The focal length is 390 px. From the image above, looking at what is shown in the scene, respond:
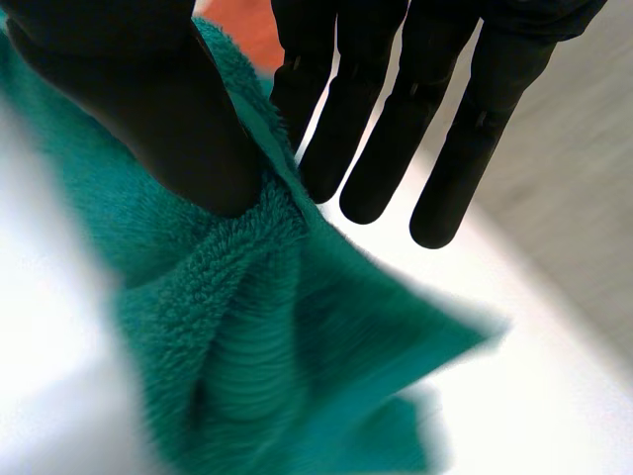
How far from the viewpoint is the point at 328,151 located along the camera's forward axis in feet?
0.44

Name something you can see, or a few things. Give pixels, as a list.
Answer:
- green terry (247, 336)

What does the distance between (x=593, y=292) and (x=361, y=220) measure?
57.5 cm

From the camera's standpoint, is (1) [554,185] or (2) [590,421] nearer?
(2) [590,421]

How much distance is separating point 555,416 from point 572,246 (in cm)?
29.7

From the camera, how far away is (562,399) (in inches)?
14.86

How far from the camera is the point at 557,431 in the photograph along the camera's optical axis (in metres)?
0.34

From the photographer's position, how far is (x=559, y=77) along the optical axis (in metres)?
0.53

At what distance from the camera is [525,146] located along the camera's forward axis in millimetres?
577

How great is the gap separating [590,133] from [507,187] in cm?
12.7

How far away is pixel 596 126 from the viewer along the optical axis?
1.692 feet

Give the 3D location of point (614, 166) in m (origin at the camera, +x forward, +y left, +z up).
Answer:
(0.513, -0.401, 0.090)

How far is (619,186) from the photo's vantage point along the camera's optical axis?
1.686 ft

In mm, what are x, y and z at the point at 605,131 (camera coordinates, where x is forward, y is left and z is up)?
(511, -388, 137)

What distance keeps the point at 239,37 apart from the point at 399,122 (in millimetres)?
384

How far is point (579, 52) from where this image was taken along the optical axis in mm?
510

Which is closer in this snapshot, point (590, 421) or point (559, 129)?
point (590, 421)
